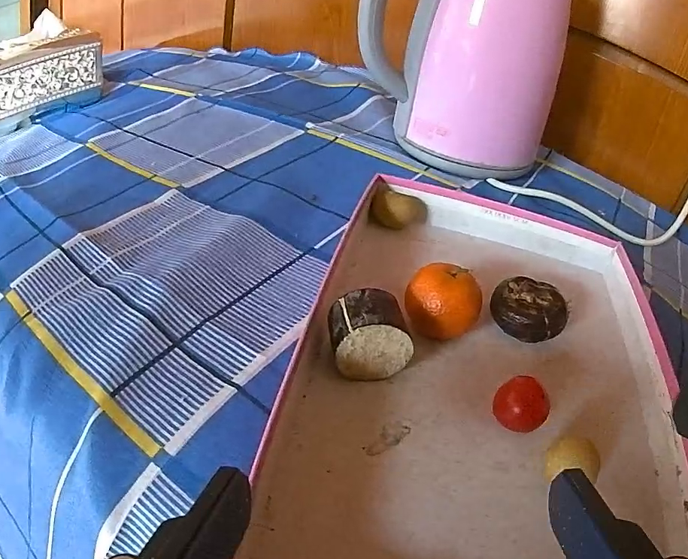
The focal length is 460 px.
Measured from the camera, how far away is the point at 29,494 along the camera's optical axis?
174 mm

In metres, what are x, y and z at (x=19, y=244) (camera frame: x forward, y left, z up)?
(0.269, 0.230, 0.034)

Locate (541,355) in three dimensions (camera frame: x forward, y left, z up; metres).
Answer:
(0.233, -0.107, -0.040)

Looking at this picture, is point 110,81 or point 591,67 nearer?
point 591,67

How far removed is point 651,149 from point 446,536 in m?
0.504

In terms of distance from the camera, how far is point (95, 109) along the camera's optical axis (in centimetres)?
49.2

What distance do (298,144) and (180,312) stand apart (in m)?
0.237

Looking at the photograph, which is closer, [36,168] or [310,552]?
[310,552]

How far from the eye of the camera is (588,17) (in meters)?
0.416

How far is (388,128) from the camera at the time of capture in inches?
18.46

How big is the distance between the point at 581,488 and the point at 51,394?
0.725 ft

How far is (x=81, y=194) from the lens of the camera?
0.326 meters

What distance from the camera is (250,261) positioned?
0.897ft

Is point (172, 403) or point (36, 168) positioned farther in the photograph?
point (36, 168)

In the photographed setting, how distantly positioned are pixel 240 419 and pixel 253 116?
0.373m

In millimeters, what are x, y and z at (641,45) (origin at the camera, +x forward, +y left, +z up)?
(395, -320, 283)

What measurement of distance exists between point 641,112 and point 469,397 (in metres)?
0.444

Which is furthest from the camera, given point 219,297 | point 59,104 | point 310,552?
point 59,104

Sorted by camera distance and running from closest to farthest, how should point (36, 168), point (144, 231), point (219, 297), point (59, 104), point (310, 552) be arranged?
point (310, 552), point (219, 297), point (144, 231), point (36, 168), point (59, 104)

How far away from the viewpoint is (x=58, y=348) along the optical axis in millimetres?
205

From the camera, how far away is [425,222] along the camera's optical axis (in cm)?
32.2

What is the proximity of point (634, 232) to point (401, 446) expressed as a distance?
0.346m

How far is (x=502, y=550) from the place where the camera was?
147 mm
